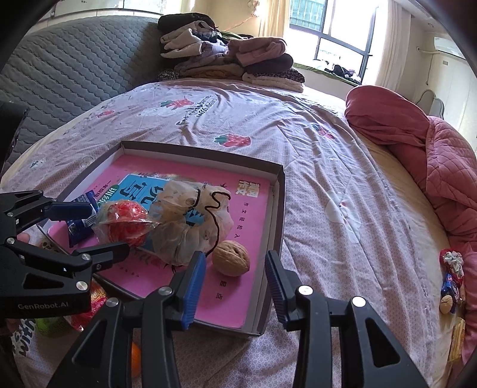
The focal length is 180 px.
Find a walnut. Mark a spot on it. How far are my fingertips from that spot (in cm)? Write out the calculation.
Where the fingertips would meet: pixel (238, 259), depth ≈ 12.9 cm
Walnut: pixel (232, 258), depth ≈ 15.1 cm
Ahead = object depth − fingertip depth = 15.1 − 12.9 = 2.2 cm
Right of the fingertips ≈ -0.5 cm
Down from the fingertips ≈ 0.6 cm
Straight-line distance = √(ahead² + right² + down²) = √(2.2² + (-0.5)² + 0.6²) = 2.3 cm
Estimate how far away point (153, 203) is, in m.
0.183
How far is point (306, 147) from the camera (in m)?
0.374
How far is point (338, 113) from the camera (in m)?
0.610
